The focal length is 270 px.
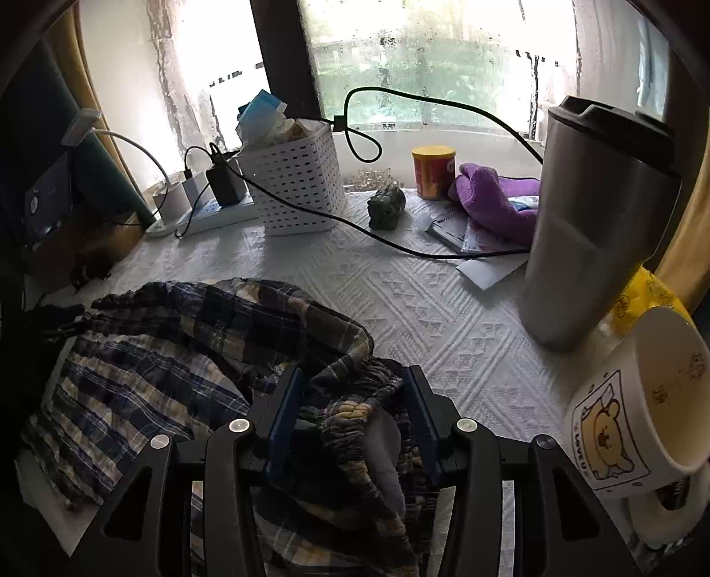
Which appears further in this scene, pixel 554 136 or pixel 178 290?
pixel 178 290

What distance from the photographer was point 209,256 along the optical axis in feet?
1.013

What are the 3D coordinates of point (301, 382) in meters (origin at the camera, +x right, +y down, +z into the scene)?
(-0.020, 0.031, 0.105)

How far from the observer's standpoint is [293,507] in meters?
0.091

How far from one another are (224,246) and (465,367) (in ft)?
1.000

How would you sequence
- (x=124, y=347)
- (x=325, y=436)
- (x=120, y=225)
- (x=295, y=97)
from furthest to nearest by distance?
(x=120, y=225)
(x=295, y=97)
(x=124, y=347)
(x=325, y=436)

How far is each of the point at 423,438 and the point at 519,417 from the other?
9.3 cm

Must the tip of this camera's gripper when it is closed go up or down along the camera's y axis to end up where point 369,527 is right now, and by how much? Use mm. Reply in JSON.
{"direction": "down", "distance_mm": 48}

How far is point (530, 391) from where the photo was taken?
13.7cm

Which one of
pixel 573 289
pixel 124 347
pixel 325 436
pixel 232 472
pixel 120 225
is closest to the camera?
pixel 232 472

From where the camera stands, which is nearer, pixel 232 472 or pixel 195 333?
pixel 232 472

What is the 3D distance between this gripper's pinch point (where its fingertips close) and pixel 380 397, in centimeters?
3.7

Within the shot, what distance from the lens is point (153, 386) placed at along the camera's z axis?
169 mm

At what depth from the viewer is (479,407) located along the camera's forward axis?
0.140m

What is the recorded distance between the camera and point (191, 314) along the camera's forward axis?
168 millimetres

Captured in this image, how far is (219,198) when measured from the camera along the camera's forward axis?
343 millimetres

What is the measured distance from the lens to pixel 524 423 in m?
0.125

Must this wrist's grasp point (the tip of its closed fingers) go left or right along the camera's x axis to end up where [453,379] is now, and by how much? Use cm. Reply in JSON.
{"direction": "right", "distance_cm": 6.1}

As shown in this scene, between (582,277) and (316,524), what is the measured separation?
0.577 feet

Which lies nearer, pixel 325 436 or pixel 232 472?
pixel 232 472

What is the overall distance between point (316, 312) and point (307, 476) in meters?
0.071

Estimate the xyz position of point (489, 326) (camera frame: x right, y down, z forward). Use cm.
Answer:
(9.6, 1.6, 17.6)

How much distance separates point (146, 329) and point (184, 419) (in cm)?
12.1

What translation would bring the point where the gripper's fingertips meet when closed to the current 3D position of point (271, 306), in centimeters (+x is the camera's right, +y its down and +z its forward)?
(-4.5, -3.5, 1.7)

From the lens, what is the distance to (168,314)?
0.207m

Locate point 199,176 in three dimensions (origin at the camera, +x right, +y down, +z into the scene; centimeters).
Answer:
(-24.6, -20.7, 36.2)

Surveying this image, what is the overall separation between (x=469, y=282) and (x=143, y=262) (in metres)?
0.451
